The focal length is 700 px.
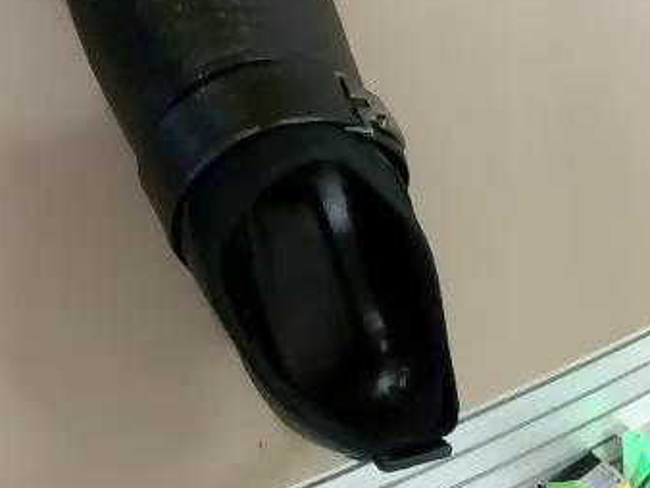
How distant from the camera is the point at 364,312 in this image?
224mm

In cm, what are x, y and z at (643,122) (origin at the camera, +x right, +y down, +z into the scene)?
(16.0, -6.5, 32.7)

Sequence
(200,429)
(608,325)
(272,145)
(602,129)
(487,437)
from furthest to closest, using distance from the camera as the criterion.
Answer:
(487,437), (608,325), (602,129), (200,429), (272,145)

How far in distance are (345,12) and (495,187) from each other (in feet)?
0.342

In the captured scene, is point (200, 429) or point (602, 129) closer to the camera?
point (200, 429)

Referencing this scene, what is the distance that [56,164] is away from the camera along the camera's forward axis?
251 mm

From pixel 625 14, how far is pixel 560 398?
1.099ft

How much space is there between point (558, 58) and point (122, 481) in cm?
27.6

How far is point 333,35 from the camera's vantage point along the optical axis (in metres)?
0.214

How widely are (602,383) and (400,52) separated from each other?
387mm

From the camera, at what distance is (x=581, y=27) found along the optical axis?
30.2 cm

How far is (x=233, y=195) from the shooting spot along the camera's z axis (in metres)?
0.178

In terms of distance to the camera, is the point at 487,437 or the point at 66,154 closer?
the point at 66,154

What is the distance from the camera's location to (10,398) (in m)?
0.267

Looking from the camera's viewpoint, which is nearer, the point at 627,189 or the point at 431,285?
the point at 431,285

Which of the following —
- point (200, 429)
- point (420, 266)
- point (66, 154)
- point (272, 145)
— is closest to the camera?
point (272, 145)

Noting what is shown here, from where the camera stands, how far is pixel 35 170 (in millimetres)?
249

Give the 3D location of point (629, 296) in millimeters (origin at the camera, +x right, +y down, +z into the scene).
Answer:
(165, 26, 355)

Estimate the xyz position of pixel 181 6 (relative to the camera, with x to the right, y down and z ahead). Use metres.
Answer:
(-0.041, -0.069, 0.191)

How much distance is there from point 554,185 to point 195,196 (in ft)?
0.653

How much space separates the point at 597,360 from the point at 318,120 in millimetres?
439

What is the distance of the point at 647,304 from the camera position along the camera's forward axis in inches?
14.20

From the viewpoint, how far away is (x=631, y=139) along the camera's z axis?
32.7cm
